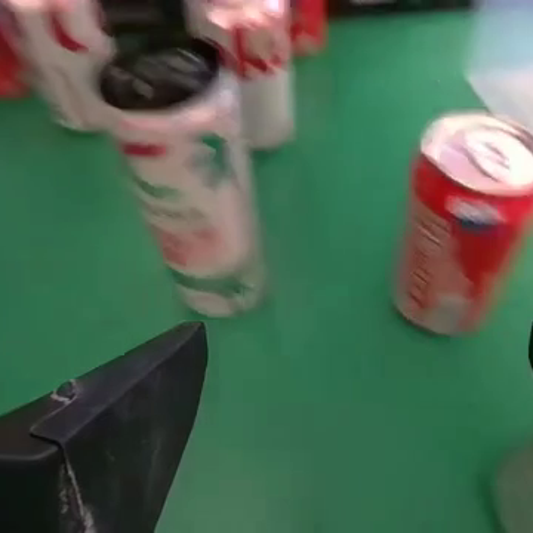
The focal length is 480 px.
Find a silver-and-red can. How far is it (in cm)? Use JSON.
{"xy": [480, 175], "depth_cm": 21.4}
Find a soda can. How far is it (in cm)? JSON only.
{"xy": [168, 89], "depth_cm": 19.9}
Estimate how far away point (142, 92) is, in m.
0.197
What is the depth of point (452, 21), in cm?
53.4
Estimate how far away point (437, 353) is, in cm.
29.5
